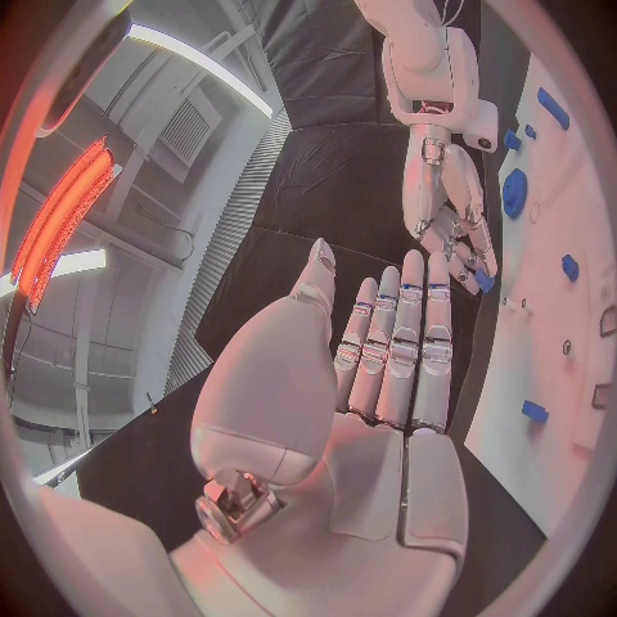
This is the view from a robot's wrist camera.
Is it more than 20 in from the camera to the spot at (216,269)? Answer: Yes.
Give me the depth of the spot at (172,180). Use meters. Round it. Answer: About 1.29 m.
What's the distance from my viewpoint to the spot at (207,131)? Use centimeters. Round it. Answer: About 126 cm.
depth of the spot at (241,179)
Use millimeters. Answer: About 1262 mm.
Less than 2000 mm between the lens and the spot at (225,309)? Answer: Yes.
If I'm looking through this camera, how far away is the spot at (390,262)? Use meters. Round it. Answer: About 0.67 m.
